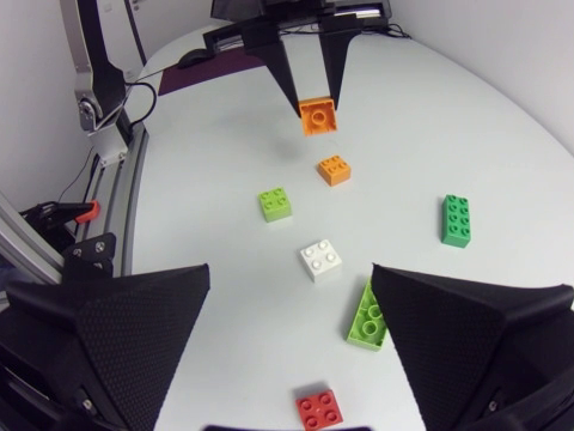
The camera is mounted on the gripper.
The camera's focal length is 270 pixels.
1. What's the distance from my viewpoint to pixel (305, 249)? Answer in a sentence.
It's 27.3 centimetres away.
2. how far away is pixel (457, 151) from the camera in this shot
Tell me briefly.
Around 37.2 centimetres.
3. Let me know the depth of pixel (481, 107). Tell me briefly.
Close to 45.8 centimetres.
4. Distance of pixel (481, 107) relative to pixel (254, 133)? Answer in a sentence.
That's roughly 49.9 centimetres.
